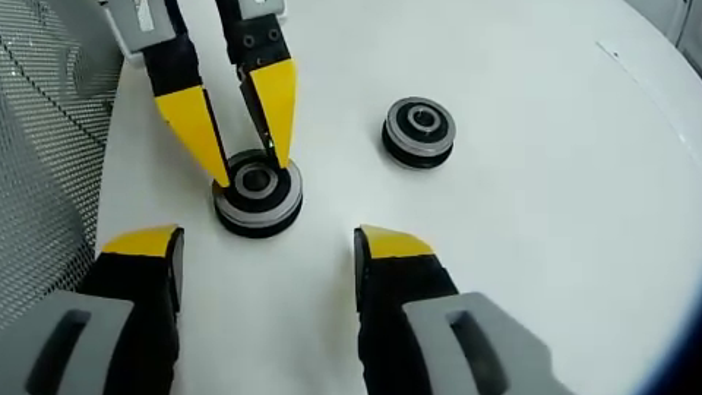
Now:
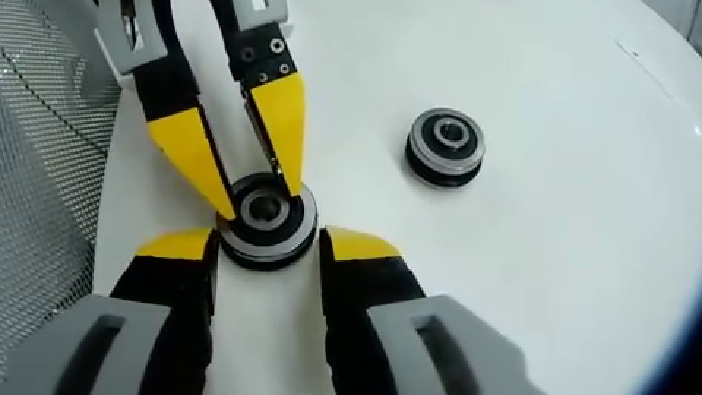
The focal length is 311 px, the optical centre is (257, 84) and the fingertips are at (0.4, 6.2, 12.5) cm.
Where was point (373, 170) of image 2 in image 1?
[352, 149]
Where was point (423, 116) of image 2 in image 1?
[398, 103]
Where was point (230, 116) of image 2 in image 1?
[227, 96]
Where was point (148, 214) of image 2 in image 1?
[147, 187]
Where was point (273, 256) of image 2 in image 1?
[262, 222]
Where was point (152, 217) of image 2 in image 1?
[151, 189]
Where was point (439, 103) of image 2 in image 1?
[414, 92]
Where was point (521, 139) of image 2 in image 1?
[492, 128]
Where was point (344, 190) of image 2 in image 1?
[326, 167]
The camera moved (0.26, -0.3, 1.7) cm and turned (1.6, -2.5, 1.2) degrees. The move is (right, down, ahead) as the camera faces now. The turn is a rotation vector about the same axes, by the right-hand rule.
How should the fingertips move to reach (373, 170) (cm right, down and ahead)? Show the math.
In image 1: (352, 149)
Lens distortion: too large to triangulate
Depth by eye ≈ 14.3 cm
Right of the camera ≈ 5.8 cm
Down from the camera ≈ 4.3 cm
Offset = (right, down, depth) - fingertips = (5.8, 4.3, 14.3) - (0.4, 6.2, 12.5) = (5.4, -1.9, 1.8) cm
Between the fingers? no
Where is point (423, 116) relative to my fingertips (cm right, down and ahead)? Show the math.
In image 1: (398, 103)
Lens distortion: too large to triangulate
Depth by eye ≈ 14.4 cm
Right of the camera ≈ 8.6 cm
Down from the camera ≈ 1.6 cm
Offset = (right, down, depth) - fingertips = (8.6, 1.6, 14.4) - (0.4, 6.2, 12.5) = (8.2, -4.6, 1.9) cm
Between the fingers? no
